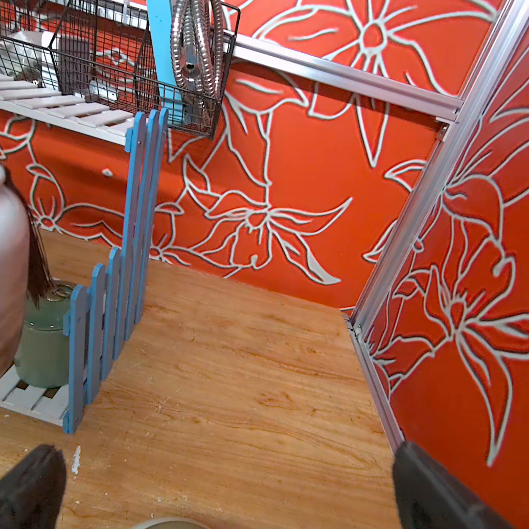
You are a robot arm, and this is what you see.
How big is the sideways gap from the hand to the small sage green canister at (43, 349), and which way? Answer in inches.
Left by 7.5 in

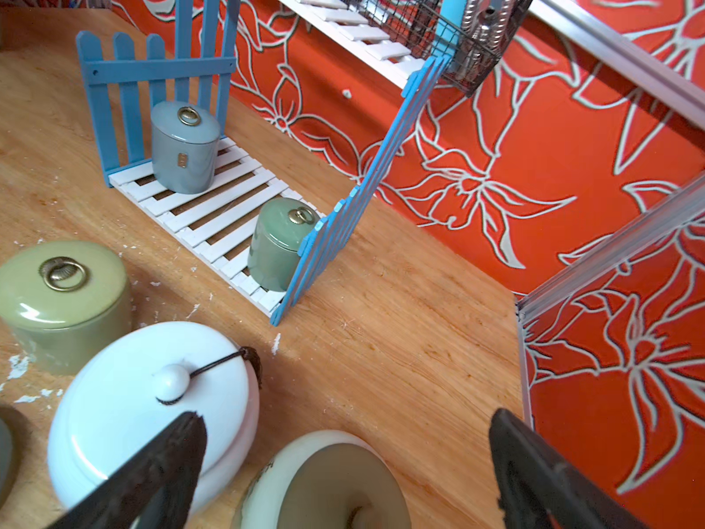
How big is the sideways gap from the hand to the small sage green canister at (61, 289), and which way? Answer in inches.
Left by 8.2 in

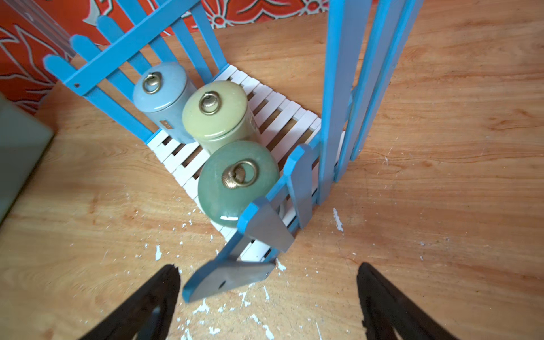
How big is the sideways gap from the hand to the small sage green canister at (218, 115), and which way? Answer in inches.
Left by 2.1 in

